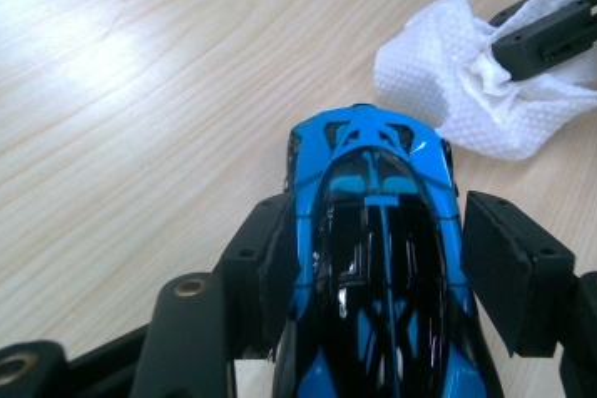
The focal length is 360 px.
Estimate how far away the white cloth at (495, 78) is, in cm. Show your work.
Physical span ~ 10.8 cm
Opposite edges: (375, 78), (594, 78)
Span in the image = 594 - 375 = 219 px
Distance from the camera = focal length * physical span / span in the image = 360 * 10.8 / 219 = 17.8 cm
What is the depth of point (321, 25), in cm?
21.9
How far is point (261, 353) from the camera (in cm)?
7.0
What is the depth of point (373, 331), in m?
0.104
